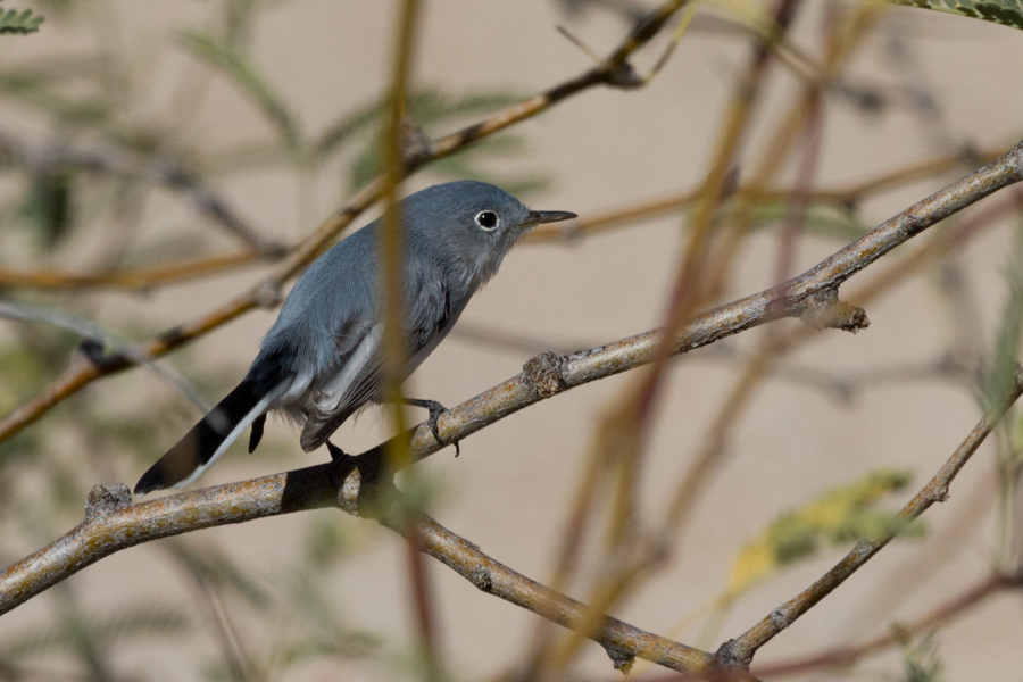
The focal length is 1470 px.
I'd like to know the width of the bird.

Just about 41 millimeters.

